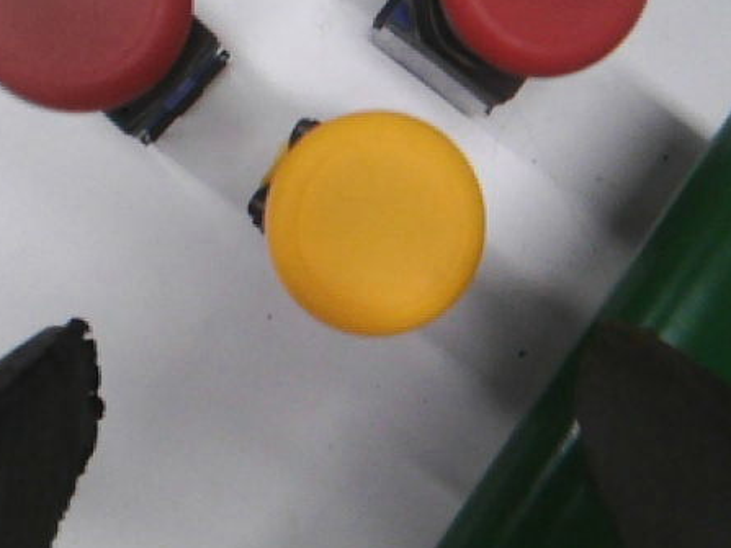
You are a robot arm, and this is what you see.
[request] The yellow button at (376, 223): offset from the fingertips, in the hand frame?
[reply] Right: 1 cm, up: 2 cm, forward: 3 cm
